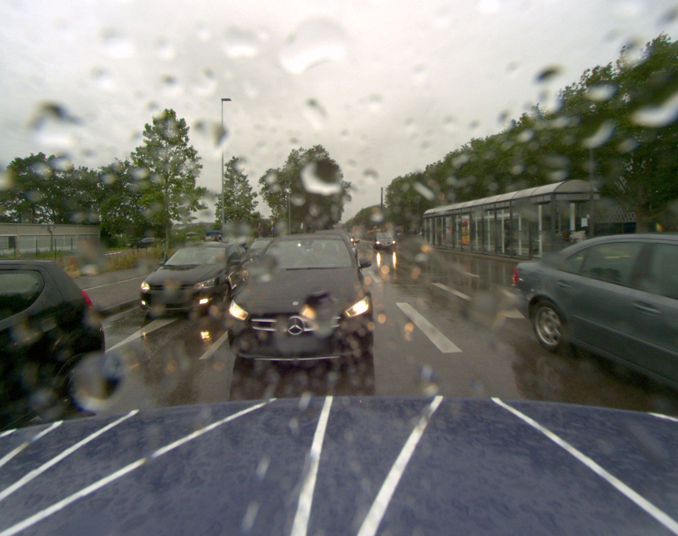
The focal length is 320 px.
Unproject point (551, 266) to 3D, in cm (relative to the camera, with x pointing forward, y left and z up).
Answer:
(421, -268, 3)

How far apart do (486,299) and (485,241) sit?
11270mm

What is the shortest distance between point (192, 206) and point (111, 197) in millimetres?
44512

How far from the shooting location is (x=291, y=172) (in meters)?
58.2

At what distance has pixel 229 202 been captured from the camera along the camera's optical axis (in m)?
30.0

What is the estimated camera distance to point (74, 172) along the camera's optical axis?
56819mm

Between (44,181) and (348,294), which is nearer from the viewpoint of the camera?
(348,294)

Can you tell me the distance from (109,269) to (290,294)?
12.7 meters

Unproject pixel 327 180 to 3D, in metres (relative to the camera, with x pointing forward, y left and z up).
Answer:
(60.98, 2.17, 16.80)

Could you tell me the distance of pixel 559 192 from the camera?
12045 mm

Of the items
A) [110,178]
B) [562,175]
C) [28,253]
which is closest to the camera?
[28,253]

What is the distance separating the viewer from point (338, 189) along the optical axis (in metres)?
62.8

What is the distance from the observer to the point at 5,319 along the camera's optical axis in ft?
8.61

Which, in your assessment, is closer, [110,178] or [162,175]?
[162,175]

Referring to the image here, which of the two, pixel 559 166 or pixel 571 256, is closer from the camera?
pixel 571 256

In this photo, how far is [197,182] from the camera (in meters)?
19.3

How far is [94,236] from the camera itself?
173 feet

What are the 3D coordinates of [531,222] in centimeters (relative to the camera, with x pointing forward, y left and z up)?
(1349, -791, 189)

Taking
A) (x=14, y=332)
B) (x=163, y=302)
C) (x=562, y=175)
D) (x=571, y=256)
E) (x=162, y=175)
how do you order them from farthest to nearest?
(x=562, y=175) > (x=162, y=175) > (x=163, y=302) > (x=571, y=256) > (x=14, y=332)

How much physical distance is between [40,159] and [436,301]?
243ft

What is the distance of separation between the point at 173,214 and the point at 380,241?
16.4 meters

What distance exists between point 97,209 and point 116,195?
8.14 m

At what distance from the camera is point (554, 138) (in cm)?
3277
